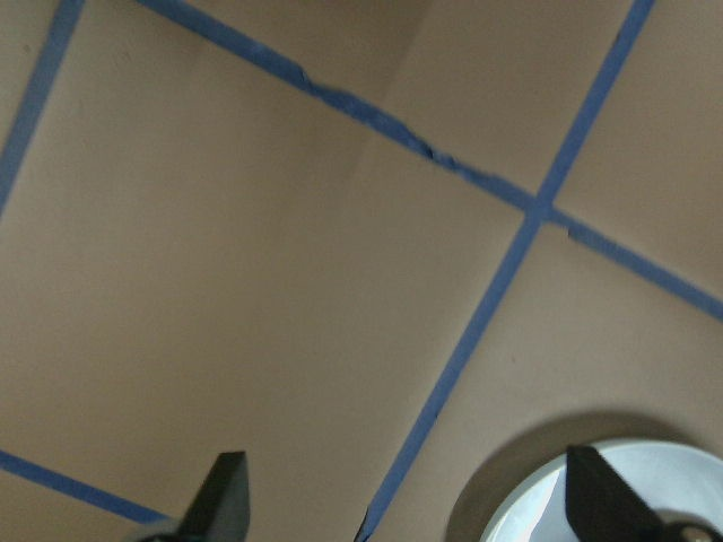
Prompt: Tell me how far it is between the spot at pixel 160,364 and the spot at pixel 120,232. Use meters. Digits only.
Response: 0.071

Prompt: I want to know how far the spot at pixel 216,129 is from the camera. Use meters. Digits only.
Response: 0.256

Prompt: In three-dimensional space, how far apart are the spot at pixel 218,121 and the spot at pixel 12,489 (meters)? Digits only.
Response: 0.226

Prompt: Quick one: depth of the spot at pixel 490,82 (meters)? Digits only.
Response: 0.264

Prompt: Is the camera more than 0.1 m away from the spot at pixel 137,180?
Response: yep

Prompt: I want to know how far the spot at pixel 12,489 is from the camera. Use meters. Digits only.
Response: 0.280

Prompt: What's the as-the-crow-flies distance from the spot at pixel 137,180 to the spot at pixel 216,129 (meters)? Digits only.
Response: 0.046

